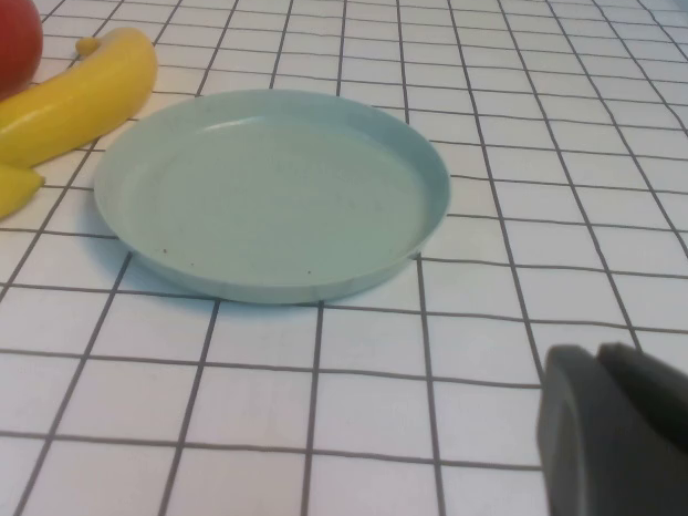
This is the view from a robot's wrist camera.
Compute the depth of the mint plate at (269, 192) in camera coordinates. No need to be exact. 38 centimetres
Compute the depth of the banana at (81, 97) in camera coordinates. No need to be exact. 39 centimetres
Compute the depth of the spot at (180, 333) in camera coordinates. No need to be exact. 30 centimetres
